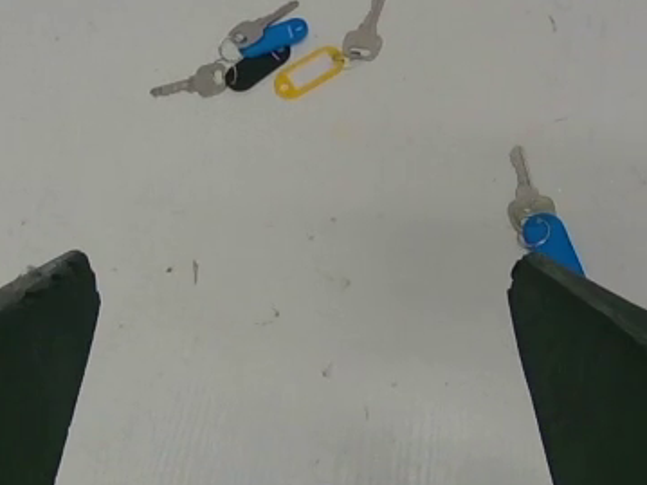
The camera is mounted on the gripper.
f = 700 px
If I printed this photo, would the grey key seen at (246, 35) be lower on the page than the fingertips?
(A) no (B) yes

A

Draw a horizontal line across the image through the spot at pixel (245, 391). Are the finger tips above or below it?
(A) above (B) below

A

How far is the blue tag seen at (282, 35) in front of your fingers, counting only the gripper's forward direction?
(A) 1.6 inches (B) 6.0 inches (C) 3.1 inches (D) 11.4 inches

D

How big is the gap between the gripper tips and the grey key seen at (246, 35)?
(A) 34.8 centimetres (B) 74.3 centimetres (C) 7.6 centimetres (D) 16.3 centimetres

A

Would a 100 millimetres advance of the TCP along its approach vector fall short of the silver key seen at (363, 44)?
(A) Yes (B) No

A

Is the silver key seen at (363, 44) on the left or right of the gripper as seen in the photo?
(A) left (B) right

B

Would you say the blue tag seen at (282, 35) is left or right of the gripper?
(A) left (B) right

A

